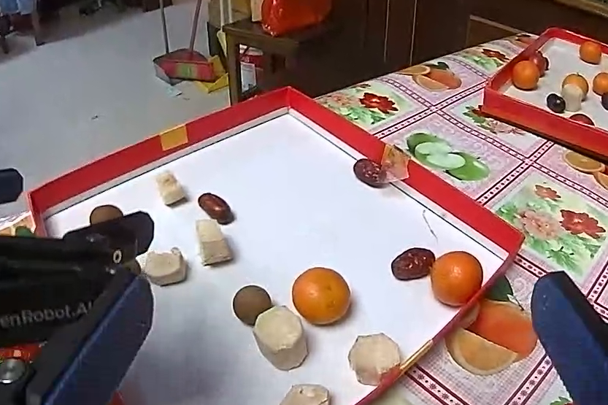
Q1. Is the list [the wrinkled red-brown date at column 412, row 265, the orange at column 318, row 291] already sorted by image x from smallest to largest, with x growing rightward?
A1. No.

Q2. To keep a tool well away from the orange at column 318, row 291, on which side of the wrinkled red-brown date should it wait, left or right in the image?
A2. Right.

